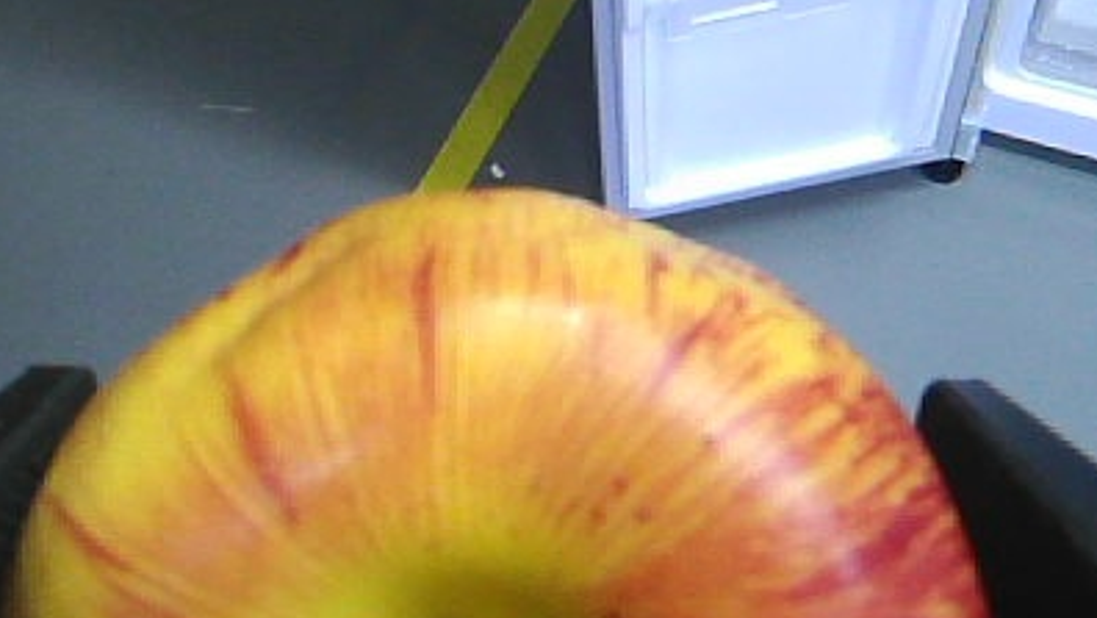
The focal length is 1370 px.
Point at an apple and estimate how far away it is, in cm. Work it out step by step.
Position in the image: (502, 522)
Edges: (31, 514), (954, 514)
Span in pixels = 954 − 31 = 923 px
True span ≈ 6.3 cm
Distance from the camera = focal length × true span ÷ span in pixels = 1370 × 6.3 ÷ 923 = 9.4 cm
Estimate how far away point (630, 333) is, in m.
0.090
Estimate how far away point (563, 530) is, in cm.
8.7
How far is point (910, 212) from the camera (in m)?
1.491
